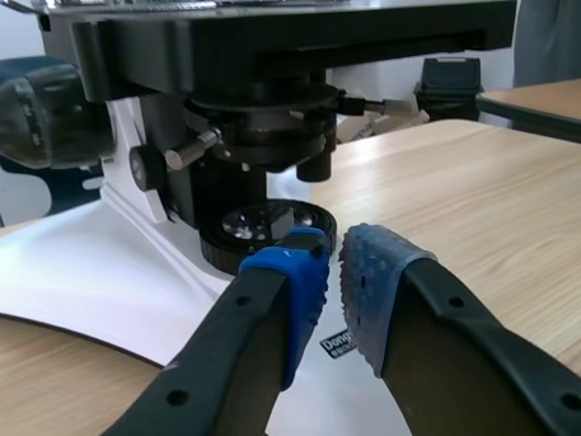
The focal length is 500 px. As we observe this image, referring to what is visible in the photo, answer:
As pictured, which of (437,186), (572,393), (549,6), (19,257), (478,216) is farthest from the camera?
(549,6)

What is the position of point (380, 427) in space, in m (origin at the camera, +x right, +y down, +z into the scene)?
(0.035, 0.080, 0.186)

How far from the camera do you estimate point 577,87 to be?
93.8 centimetres

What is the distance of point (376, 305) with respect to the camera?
10.8 centimetres

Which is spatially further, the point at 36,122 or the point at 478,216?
the point at 478,216

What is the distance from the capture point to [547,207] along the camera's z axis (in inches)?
17.91

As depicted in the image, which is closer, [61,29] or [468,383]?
[468,383]

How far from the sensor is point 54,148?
0.262 metres

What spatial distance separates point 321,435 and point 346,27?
0.144 meters

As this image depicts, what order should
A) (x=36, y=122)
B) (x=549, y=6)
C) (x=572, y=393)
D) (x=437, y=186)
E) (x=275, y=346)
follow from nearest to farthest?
(x=572, y=393)
(x=275, y=346)
(x=36, y=122)
(x=437, y=186)
(x=549, y=6)

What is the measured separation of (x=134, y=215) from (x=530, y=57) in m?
1.261

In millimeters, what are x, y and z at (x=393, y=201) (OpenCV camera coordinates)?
(98, -15, 478)

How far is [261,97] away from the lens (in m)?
0.188

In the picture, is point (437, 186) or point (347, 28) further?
point (437, 186)

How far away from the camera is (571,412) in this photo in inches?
2.38

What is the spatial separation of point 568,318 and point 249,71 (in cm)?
26.9

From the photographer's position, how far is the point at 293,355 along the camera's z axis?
0.348 feet

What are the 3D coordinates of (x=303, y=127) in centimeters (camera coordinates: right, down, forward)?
(0.5, -3.4, 19.6)

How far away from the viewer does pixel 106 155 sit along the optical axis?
289 mm

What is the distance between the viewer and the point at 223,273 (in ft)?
0.711

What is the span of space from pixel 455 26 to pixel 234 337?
0.137 meters

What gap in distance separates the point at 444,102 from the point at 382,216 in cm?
185.9

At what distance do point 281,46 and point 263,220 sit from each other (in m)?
0.111
